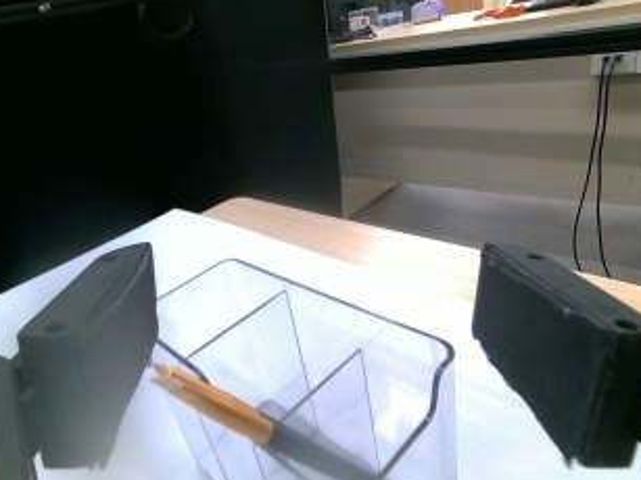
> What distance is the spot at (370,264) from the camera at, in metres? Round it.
0.44 metres
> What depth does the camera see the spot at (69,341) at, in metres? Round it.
0.06 metres
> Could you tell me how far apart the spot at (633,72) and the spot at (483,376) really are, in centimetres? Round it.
115 centimetres
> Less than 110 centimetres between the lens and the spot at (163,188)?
nope
